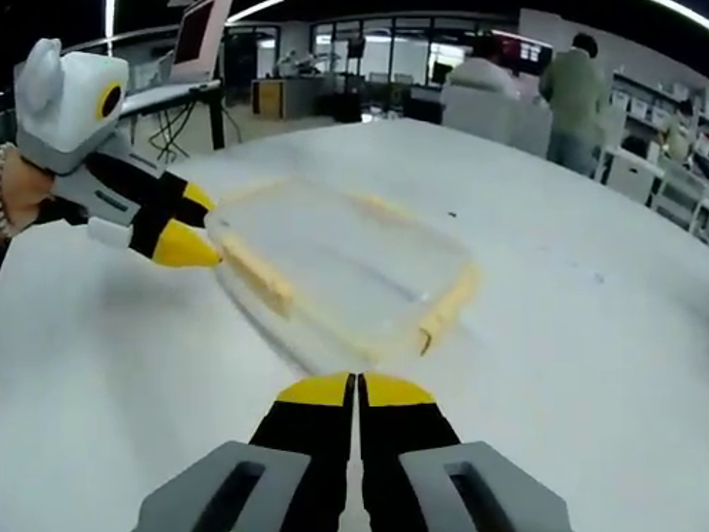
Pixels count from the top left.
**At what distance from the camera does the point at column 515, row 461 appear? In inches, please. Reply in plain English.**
Estimated at 5.1 inches.

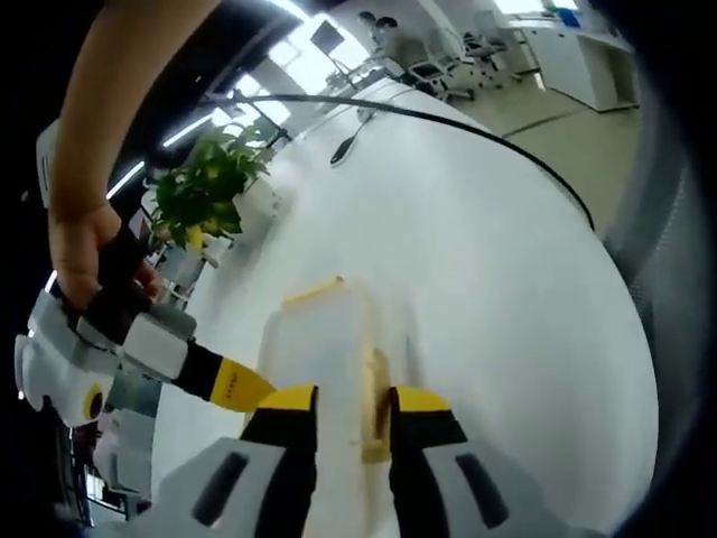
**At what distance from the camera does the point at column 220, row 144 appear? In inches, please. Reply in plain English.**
Estimated at 16.3 inches.

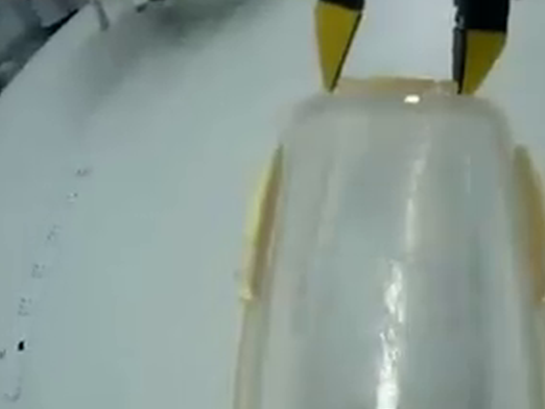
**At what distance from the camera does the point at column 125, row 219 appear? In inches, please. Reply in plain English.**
Estimated at 15.1 inches.

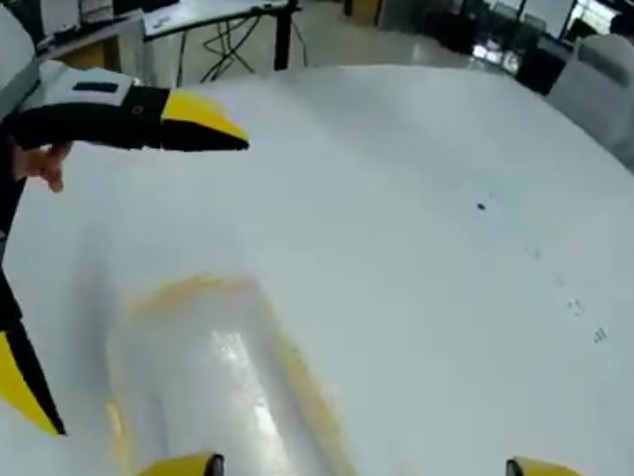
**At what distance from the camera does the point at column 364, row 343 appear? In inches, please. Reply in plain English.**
Estimated at 10.5 inches.

